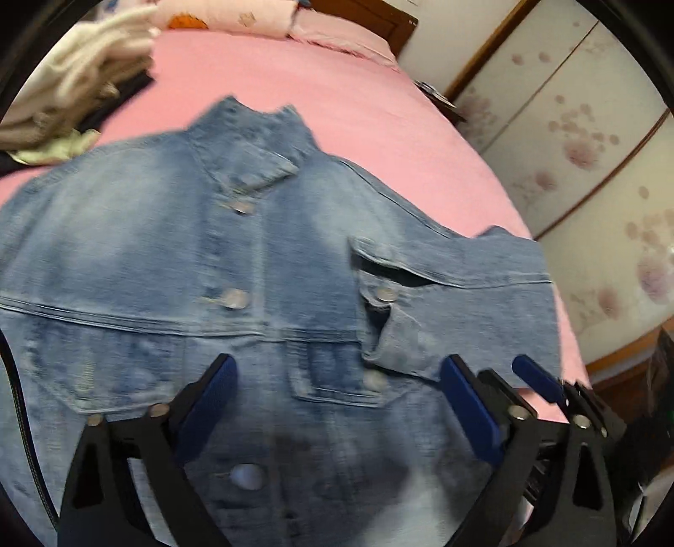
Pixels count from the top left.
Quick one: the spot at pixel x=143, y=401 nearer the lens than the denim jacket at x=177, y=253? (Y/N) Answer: Y
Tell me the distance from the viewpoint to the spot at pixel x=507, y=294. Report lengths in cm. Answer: 24.3
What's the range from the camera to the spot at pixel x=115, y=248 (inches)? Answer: 5.1
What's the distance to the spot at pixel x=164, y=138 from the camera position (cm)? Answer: 19.4
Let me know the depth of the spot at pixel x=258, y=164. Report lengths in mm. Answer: 220
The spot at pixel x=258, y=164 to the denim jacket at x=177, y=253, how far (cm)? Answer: 12.1
